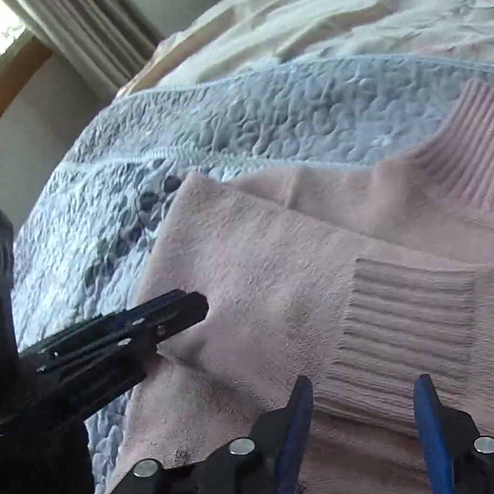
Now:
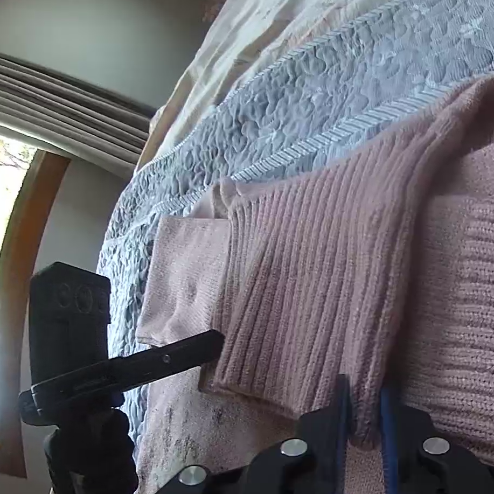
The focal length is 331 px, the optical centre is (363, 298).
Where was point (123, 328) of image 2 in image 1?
[78, 291]
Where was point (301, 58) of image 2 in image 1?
[432, 70]
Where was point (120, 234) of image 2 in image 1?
[87, 160]
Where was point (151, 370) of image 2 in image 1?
moved
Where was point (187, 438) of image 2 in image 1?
out of view
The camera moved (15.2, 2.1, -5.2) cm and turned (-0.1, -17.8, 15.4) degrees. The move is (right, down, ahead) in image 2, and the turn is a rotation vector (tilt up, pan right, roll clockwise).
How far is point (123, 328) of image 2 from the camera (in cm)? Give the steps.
Match in image 1: (78, 291)
Lens distortion: too large to triangulate
Depth: about 41.1 cm
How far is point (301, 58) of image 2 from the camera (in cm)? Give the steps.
Match in image 1: (432, 70)
Lens distortion: too large to triangulate
Depth: about 29.4 cm
